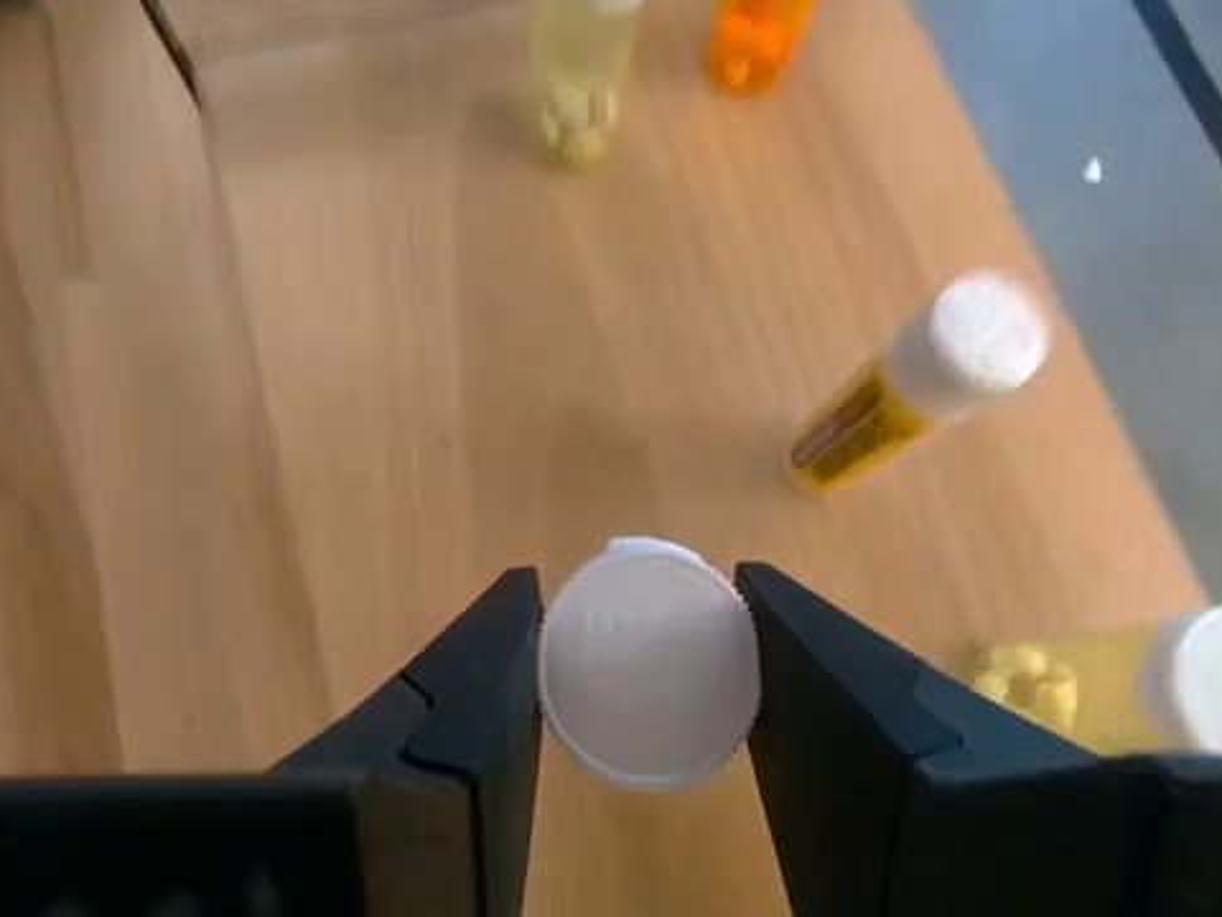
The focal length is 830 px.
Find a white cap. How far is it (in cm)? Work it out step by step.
Pixel: (650, 661)
Opposite edges: (649, 538), (649, 788)
Apparent span = 788 - 538 = 250 px
Actual span: about 2.8 cm
Distance from the camera = focal length * actual span / apparent span = 830 * 2.8 / 250 = 9.3 cm
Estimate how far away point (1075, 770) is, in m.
0.04
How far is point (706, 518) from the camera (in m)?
0.18
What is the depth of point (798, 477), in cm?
18.7
